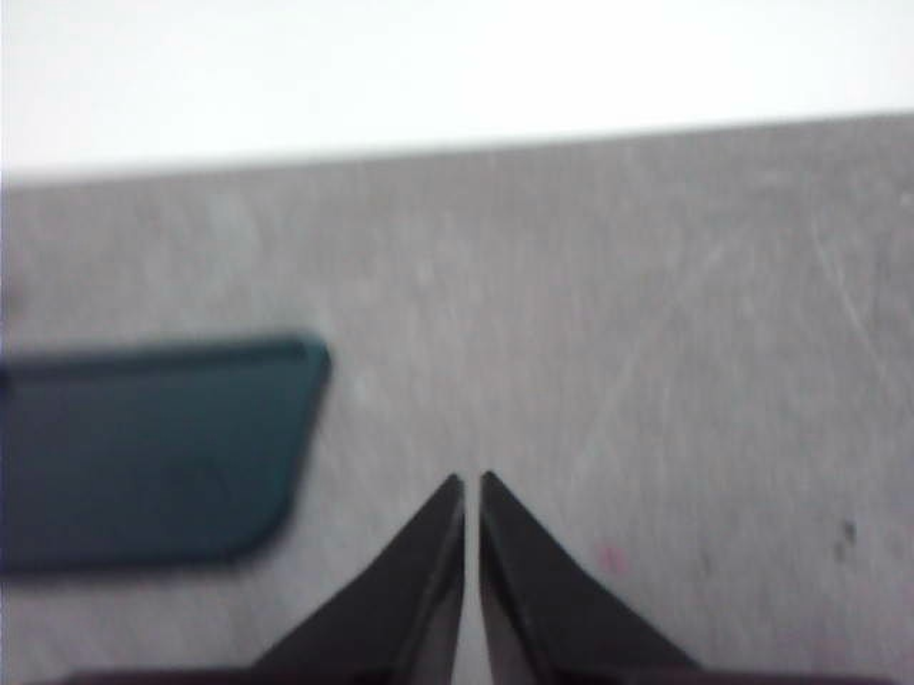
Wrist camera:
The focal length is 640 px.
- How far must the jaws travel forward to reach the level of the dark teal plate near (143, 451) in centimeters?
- 18.4 centimetres
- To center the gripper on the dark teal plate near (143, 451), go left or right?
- left
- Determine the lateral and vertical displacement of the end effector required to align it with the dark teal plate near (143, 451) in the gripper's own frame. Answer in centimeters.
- left: 16.6 centimetres, then down: 10.1 centimetres
